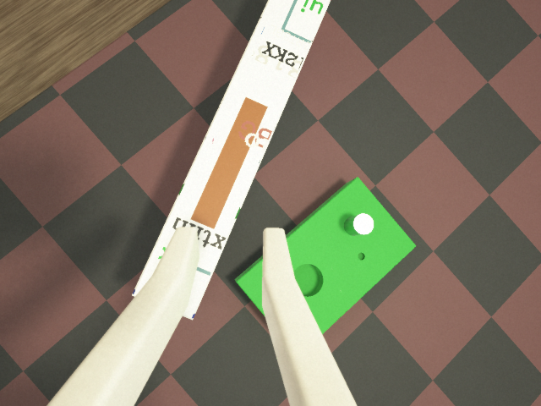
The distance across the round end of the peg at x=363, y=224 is 0.011 metres.
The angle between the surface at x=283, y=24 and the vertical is 90 deg.
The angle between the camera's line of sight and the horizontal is 80 deg.
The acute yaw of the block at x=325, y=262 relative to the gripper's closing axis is 41 deg.
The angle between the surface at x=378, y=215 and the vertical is 90 deg.
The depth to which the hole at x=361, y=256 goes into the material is 0.003 metres.
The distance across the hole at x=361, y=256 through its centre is 0.004 metres.
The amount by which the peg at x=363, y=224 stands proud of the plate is 0.017 metres.
